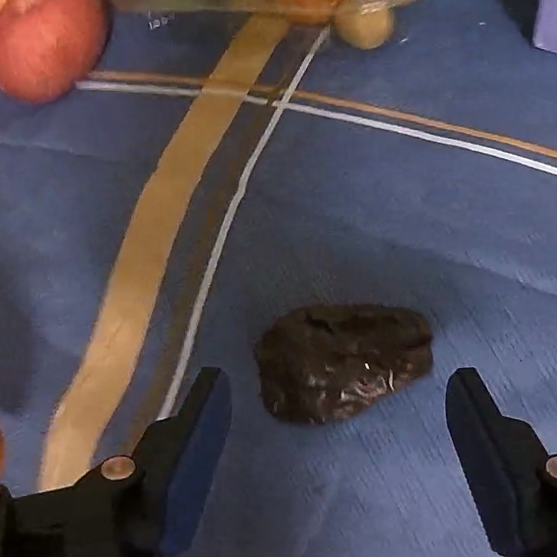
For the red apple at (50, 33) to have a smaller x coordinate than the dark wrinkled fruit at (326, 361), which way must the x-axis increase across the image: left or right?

right

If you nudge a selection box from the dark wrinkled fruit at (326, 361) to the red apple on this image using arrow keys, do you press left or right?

left

